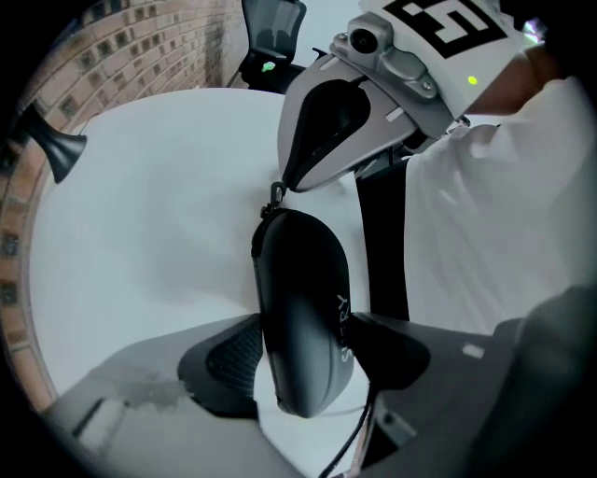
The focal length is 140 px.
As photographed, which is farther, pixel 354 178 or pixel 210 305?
pixel 354 178

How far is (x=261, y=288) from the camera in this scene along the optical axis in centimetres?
8.3

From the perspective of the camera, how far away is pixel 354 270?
169 mm

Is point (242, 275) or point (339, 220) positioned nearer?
point (242, 275)

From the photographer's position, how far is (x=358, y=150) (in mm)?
67

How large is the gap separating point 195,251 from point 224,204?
2.08 inches

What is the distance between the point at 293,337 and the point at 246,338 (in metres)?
0.03

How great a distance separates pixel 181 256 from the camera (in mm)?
109

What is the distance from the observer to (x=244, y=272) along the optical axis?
127 millimetres

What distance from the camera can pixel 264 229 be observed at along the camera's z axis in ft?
0.29

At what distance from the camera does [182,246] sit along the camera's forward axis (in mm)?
110

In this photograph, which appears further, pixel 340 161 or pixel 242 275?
pixel 242 275

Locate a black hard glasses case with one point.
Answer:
(301, 307)

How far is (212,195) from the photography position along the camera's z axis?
0.405 ft

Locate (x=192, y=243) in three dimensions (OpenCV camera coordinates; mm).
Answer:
(-103, 0, 114)

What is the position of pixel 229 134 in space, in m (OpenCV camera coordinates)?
(-0.087, -0.130, 0.133)

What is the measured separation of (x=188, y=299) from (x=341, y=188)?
215 mm

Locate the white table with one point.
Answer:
(140,216)

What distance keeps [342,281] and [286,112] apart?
0.13m

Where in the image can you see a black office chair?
(271, 36)
